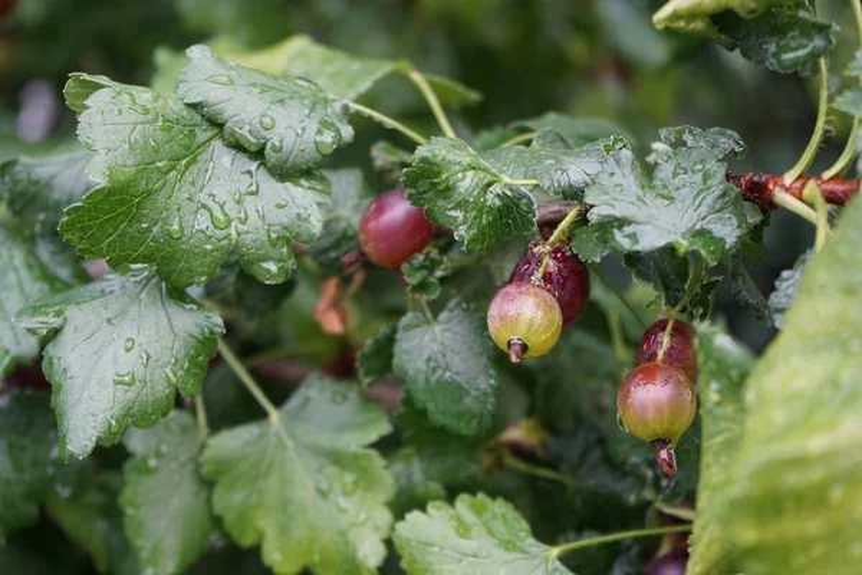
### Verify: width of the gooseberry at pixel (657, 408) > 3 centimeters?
No

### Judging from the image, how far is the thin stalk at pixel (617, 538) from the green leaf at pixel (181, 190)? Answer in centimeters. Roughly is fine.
10 centimeters

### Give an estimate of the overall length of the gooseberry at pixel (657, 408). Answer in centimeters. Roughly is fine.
2 centimeters

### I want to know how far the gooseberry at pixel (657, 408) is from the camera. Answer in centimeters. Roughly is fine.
23 centimeters

